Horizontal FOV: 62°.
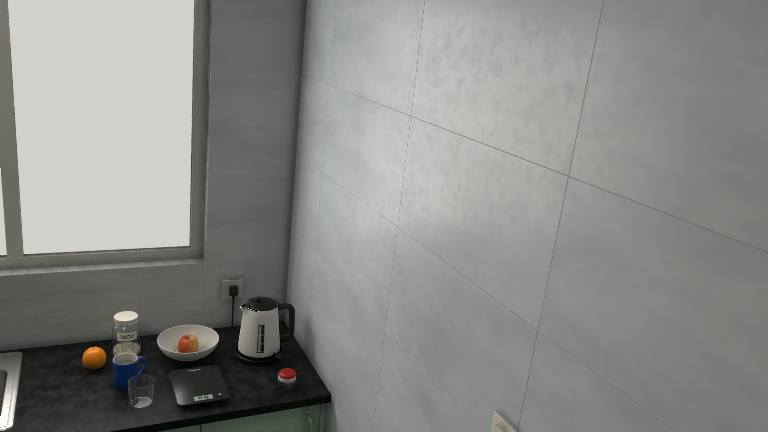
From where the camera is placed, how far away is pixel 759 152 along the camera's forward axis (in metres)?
0.809

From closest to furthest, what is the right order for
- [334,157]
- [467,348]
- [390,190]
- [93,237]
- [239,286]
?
[467,348] → [390,190] → [334,157] → [93,237] → [239,286]

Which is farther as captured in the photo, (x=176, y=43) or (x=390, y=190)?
(x=176, y=43)

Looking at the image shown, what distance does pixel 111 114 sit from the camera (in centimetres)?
225.2

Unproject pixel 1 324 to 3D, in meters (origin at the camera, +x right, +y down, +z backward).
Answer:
(-1.353, 0.384, -2.240)

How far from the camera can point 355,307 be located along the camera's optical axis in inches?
79.34

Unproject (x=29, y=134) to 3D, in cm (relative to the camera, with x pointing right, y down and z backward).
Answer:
(-121.0, -27.8, -216.2)

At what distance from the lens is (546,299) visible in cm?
118.8

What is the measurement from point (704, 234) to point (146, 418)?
174.1cm

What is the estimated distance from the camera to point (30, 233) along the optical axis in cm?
226.1

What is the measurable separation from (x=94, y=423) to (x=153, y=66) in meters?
1.215

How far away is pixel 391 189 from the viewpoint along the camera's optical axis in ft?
5.768

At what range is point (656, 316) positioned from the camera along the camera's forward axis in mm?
962

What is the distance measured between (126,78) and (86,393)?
3.551ft

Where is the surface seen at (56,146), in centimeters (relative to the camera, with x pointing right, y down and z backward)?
(-114.2, -24.2, -220.9)

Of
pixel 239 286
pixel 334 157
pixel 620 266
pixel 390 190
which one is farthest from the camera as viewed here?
pixel 239 286

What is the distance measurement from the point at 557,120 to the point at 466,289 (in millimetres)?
462

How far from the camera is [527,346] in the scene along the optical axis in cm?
124.3

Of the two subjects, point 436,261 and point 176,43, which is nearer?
point 436,261

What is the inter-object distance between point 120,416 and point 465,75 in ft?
4.910

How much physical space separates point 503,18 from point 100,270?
5.781 ft

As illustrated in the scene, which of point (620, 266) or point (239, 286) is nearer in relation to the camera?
point (620, 266)

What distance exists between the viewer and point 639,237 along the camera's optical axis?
0.986 meters
